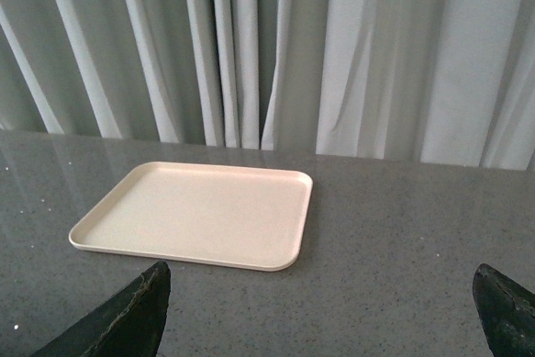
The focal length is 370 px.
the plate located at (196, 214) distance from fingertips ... 0.450 meters.
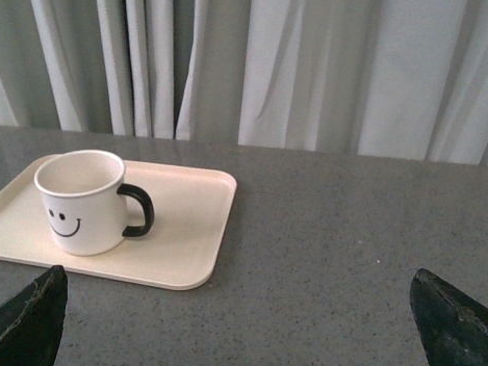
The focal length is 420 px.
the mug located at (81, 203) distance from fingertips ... 0.328 meters.
